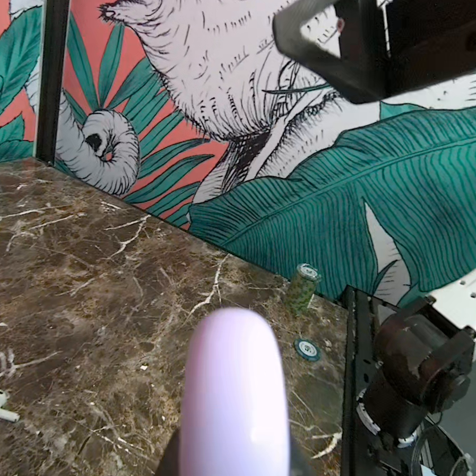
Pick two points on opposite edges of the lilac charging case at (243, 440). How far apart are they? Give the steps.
Real size ≈ 2.0 cm
Edges: (179, 439), (289, 441)
Size in the image = sqrt((289 - 179)^2 + (441 - 439)^2) = 110 px
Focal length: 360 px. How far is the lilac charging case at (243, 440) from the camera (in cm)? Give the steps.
Distance from the camera = focal length * real size / size in the image = 360 * 2.0 / 110 = 6.5 cm
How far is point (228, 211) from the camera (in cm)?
75.1
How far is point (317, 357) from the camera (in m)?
0.504
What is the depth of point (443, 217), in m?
0.625
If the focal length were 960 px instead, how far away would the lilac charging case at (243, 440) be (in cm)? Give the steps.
Distance from the camera = focal length * real size / size in the image = 960 * 2.0 / 110 = 17.5 cm
